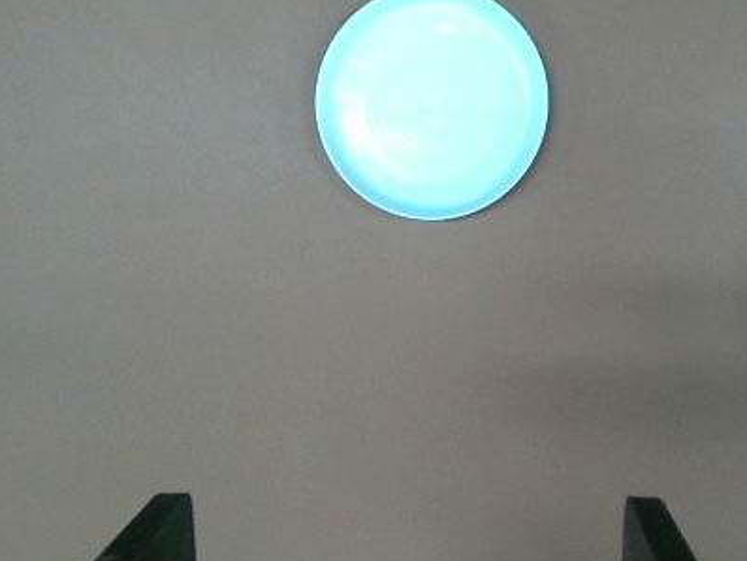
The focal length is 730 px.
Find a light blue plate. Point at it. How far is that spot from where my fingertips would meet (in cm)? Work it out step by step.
Where the fingertips would meet: pixel (408, 538), depth: about 16.4 cm
Light blue plate: pixel (433, 83), depth: about 58.5 cm
Forward = object depth - fingertip depth = 58.5 - 16.4 = 42.1 cm
Right of the fingertips: about -0.6 cm
Down from the fingertips: about -20.5 cm
Total distance = sqrt(forward^2 + right^2 + down^2) = sqrt(42.1^2 + (-0.6)^2 + (-20.5)^2) = 46.8 cm
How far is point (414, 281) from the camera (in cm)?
61.0
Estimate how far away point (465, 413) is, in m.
0.620
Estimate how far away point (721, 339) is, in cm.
60.9
